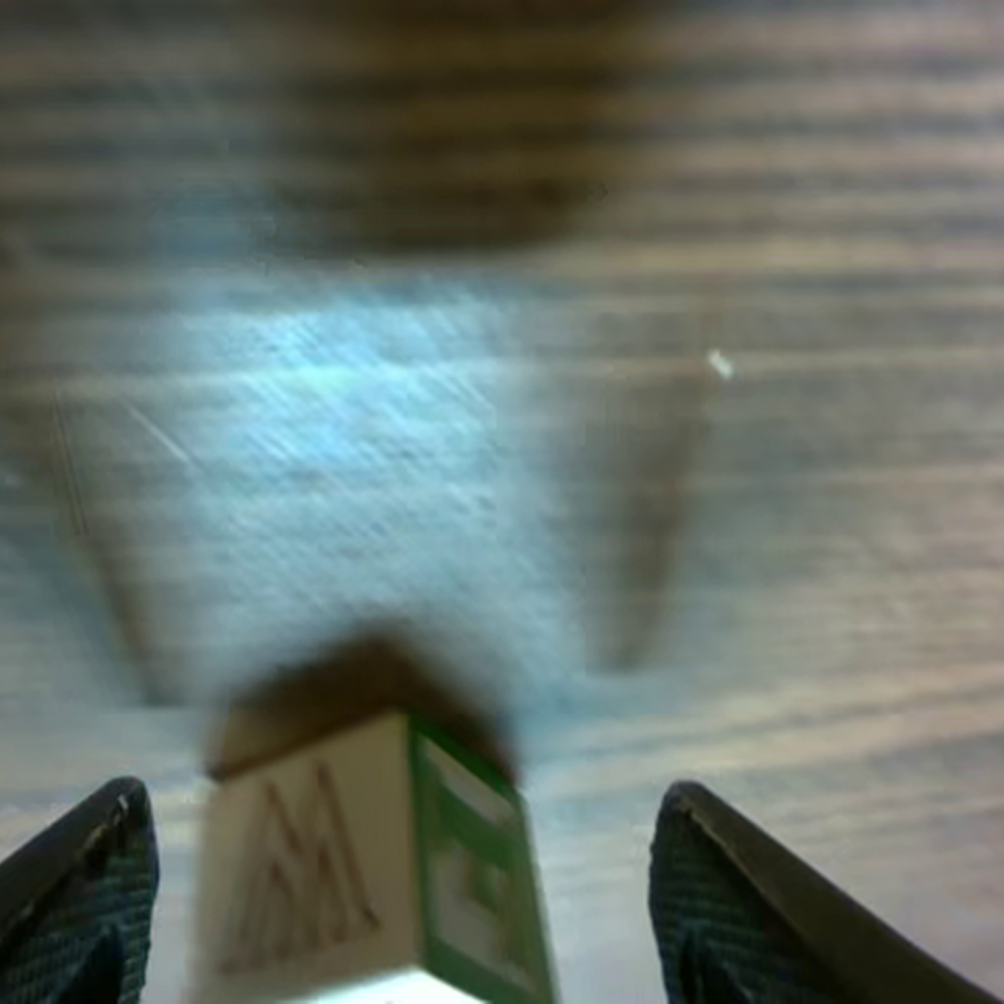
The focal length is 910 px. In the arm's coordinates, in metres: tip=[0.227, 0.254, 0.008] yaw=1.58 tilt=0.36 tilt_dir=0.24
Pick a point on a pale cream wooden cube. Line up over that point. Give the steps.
Pale cream wooden cube: pixel (366, 891)
Where the gripper would land: (397, 830)
Gap right in the image ≈ -0.003 m
Gap up in the image ≈ 0.000 m
Image right, in the arm's axes = (cos(yaw), sin(yaw)) = (cos(1.58), sin(1.58)) = (-0.009, 1.000)
Image up, in the arm's axes = (-sin(yaw), cos(yaw)) = (-1.000, -0.009)
Move = gap right · image right + gap up · image up = -0.003 · (-0.009, 1.000) + 0.000 · (-1.000, -0.009) = (0.000, -0.003) m
New position = tip + move = (0.227, 0.254) + (0.000, -0.003) = (0.227, 0.251) m
Distance to move = √(0.000² + (-0.003)²) = 0.003 m
Lined up already (within 0.02 m)? 0.003 < 0.02, so yes
